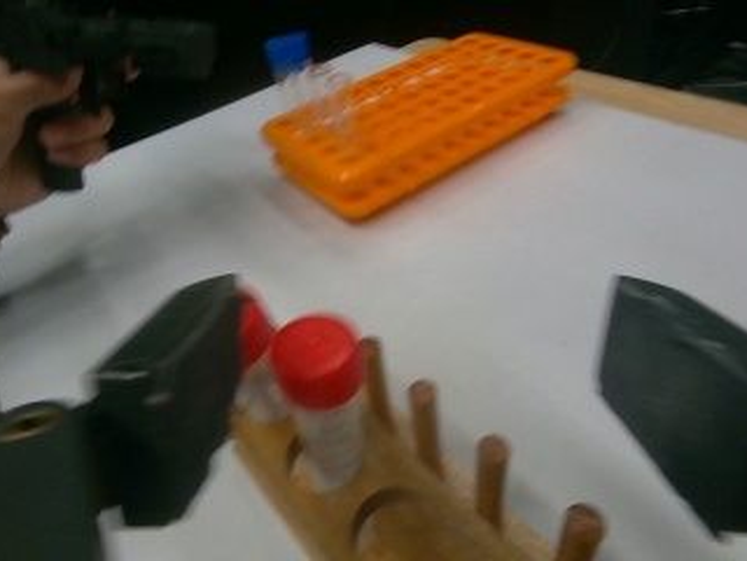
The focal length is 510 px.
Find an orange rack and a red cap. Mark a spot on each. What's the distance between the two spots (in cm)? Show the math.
Orange rack: at (444, 104), depth ≈ 38.4 cm
Red cap: at (313, 344), depth ≈ 11.2 cm
Gap across the image ≈ 16.3 cm
Depth gap = 38.4 - 11.2 = 27.2 cm
Straight-line distance = √(gap across the image² + depth gap²) = √(16.3² + 27.2²) = 31.7 cm
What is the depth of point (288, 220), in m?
0.387
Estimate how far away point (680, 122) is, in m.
0.437
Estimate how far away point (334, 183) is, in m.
0.338
